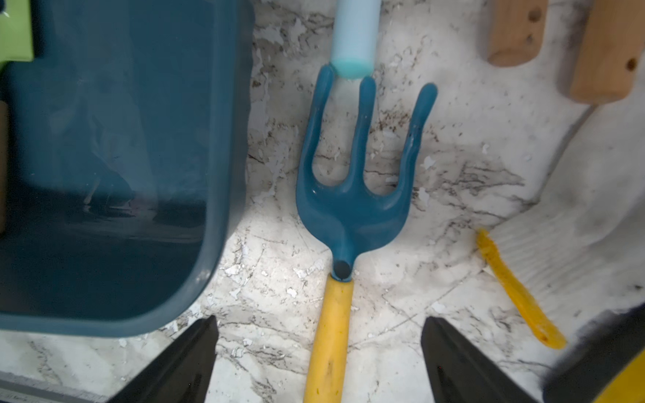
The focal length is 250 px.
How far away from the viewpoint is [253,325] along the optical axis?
0.571 feet

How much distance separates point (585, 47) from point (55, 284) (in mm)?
291

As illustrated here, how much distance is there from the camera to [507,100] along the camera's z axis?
0.150 metres

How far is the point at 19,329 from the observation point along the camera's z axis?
3.82 inches

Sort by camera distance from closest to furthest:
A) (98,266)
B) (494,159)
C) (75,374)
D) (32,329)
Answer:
(32,329) < (98,266) < (494,159) < (75,374)

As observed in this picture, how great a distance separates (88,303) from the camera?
0.104 metres

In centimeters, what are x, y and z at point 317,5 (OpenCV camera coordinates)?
(-0.3, -10.9, 14.4)

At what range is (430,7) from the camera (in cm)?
14.3

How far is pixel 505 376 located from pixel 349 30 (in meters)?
0.143

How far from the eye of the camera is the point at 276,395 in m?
0.182

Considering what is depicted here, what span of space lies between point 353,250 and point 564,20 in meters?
0.172

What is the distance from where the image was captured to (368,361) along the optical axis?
6.91 inches

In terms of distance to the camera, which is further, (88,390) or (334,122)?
(88,390)

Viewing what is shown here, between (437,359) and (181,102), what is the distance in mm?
177

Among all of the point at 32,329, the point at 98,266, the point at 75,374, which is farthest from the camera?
the point at 75,374

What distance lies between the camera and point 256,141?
0.156m

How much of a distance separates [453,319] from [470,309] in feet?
0.041

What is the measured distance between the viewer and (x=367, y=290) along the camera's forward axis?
0.168m

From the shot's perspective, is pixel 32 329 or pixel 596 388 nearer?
pixel 32 329

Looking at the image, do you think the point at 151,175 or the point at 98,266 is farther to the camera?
the point at 151,175

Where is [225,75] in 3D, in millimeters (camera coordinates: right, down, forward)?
(-34, -41, 84)

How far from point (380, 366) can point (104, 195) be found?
0.215 meters

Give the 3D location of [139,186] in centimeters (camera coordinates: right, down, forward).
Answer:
(-12.0, -0.9, 15.6)
